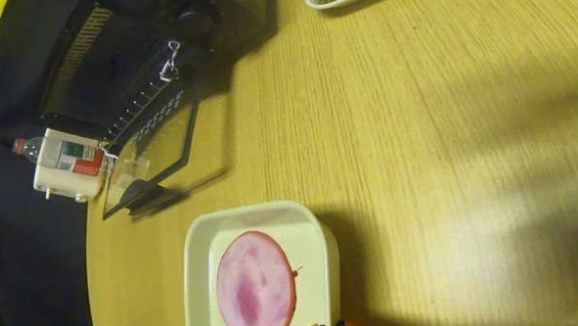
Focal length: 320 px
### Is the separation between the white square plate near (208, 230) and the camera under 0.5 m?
yes

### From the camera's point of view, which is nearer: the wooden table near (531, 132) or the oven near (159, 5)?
wooden table

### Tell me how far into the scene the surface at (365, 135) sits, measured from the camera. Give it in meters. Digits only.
0.182

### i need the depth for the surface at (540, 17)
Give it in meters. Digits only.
0.118

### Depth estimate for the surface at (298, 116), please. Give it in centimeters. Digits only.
22.7

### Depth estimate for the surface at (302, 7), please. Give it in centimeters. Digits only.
27.1

